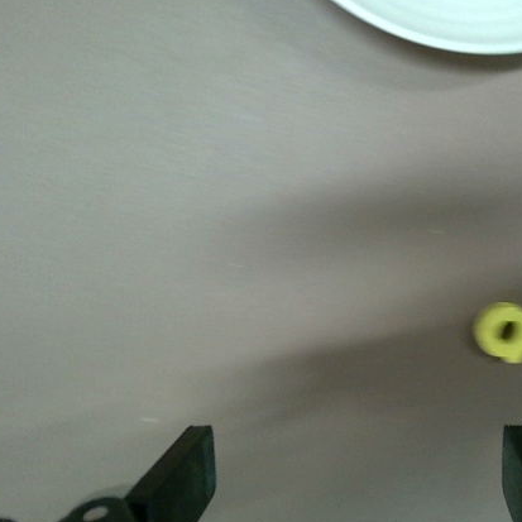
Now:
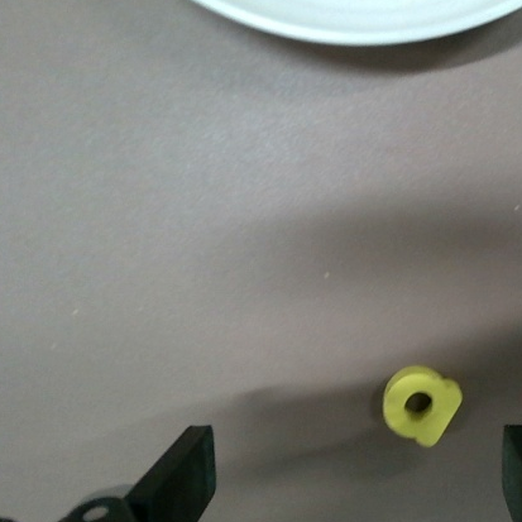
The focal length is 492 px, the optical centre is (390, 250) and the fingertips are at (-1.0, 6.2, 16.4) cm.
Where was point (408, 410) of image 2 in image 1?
[497, 335]
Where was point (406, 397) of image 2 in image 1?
[496, 325]
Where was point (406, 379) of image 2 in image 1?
[494, 312]
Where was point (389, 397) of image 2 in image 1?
[481, 327]
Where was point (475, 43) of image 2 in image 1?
out of view
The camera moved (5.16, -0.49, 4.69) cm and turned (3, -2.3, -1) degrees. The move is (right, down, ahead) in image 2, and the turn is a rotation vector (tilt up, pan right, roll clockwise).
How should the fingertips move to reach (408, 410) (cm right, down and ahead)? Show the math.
Same point in image 1: (497, 335)
Lens distortion: small
With the camera's turn undone = (497, 335) rotated by (-3, 2.3, 1) degrees = (517, 365)
Parallax in x = 517 - 408 = 109 px
Pixels from centre = 517 - 390 = 127 px
Depth = (focal length × move right - pixels from centre × move ahead) / parallax = (492 × 5.16 - 127 × 4.69) / 109 = (2538.72 - 595.63) / 109 = 1943.09 / 109 = 17.8 cm
Right of the camera = (x - centre x) × depth / focal length = (408 - 390) × 17.8 / 492 = 0.7 cm
Down from the camera = (y - centre y) × depth / focal length = (410 - 250) × 17.8 / 492 = 5.8 cm
Offset = (right, down, depth) - fingertips = (0.7, 5.8, 17.8) - (-1.0, 6.2, 16.4) = (1.7, -0.4, 1.4) cm
Between the fingers? maybe
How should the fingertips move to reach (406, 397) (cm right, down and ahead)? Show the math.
Same point in image 1: (496, 325)
Lens distortion: small
With the camera's turn undone = (496, 325) rotated by (-3, 2.3, 1) degrees = (516, 355)
Parallax in x = 516 - 406 = 110 px
Pixels from centre = 516 - 390 = 126 px
Depth = (focal length × move right - pixels from centre × move ahead) / parallax = (492 × 5.16 - 126 × 4.69) / 110 = (2538.72 - 590.94) / 110 = 1947.78 / 110 = 17.7 cm
Right of the camera = (x - centre x) × depth / focal length = (406 - 390) × 17.7 / 492 = 0.6 cm
Down from the camera = (y - centre y) × depth / focal length = (397 - 250) × 17.7 / 492 = 5.3 cm
Offset = (right, down, depth) - fingertips = (0.6, 5.3, 17.7) - (-1.0, 6.2, 16.4) = (1.6, -0.9, 1.3) cm
Between the fingers? maybe
